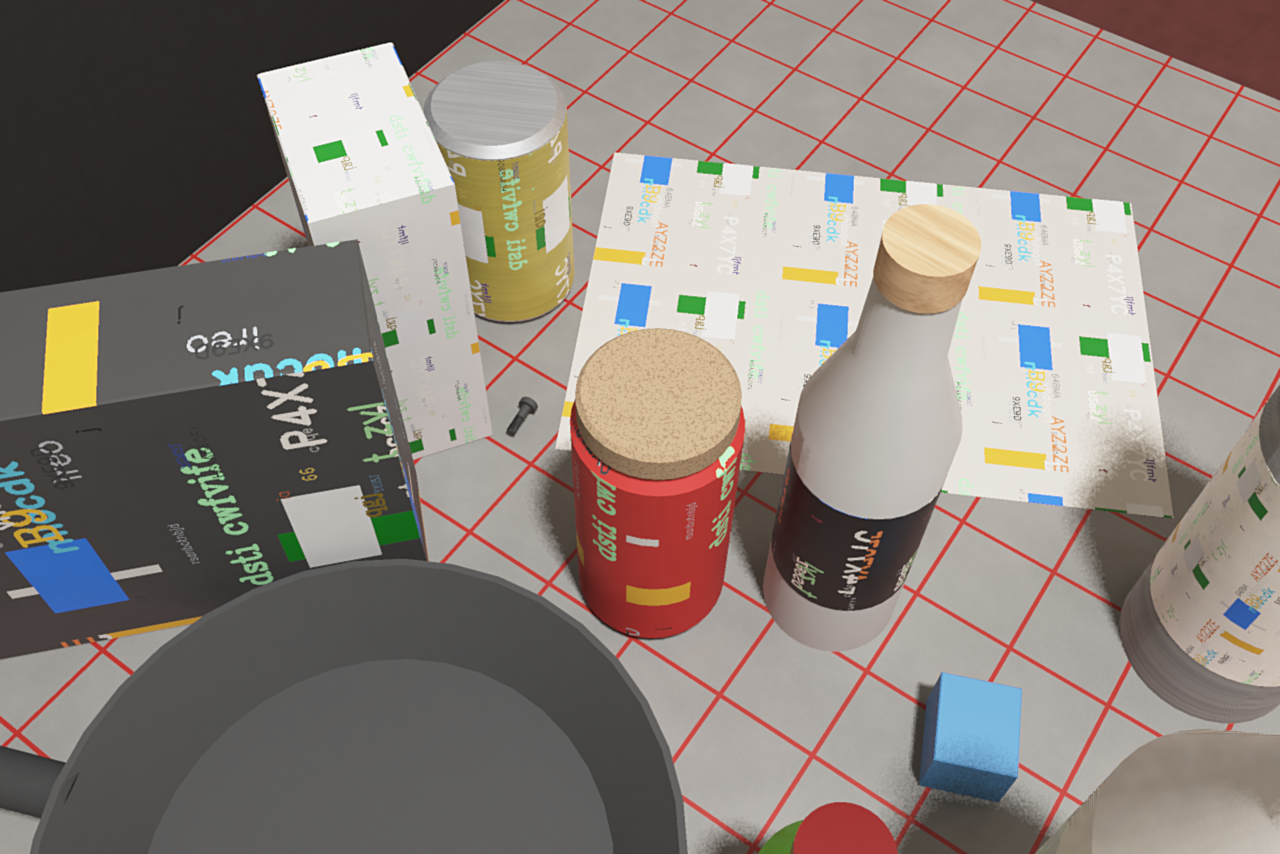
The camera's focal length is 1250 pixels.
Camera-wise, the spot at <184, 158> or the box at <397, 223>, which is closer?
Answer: box at <397, 223>
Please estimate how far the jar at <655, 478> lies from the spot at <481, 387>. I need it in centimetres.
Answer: 16.2
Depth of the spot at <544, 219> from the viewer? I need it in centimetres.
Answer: 60.1
